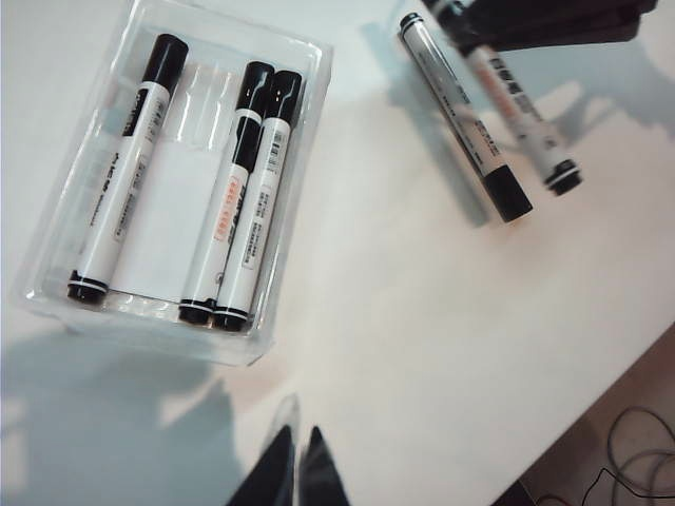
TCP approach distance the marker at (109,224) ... 5 inches.
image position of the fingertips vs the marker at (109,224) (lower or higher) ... Lower.
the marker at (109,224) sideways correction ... Left: 4 inches.
